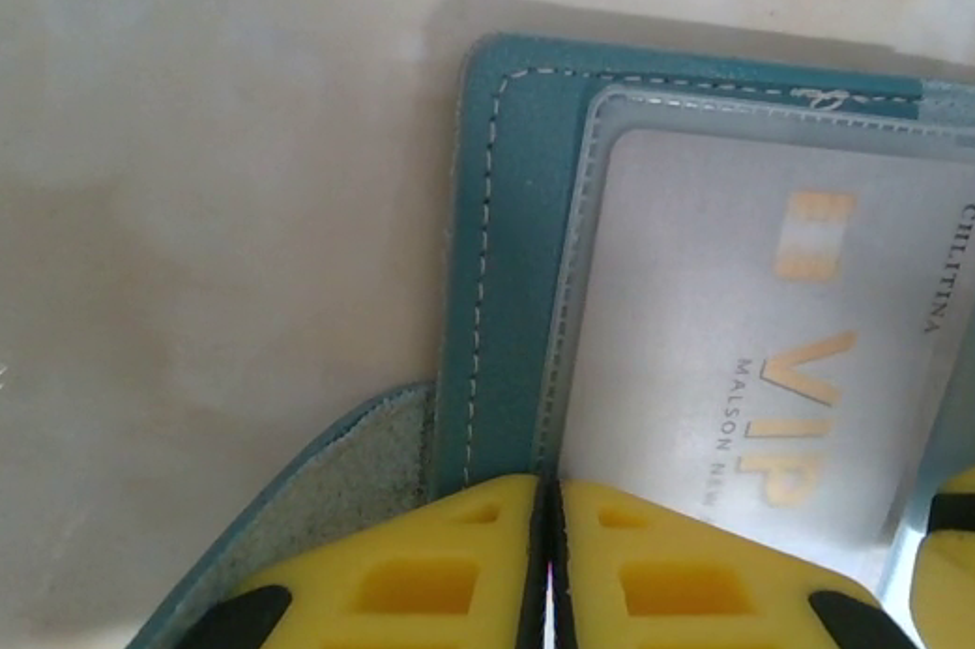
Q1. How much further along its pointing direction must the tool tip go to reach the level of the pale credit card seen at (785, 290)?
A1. 9 millimetres

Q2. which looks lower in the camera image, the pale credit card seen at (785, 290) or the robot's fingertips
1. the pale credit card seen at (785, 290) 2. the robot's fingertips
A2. 2

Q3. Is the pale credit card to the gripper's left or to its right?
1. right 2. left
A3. 1

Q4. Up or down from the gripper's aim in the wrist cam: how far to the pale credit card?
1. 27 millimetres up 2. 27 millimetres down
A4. 1

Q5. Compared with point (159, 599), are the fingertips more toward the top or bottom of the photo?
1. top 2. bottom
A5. 1

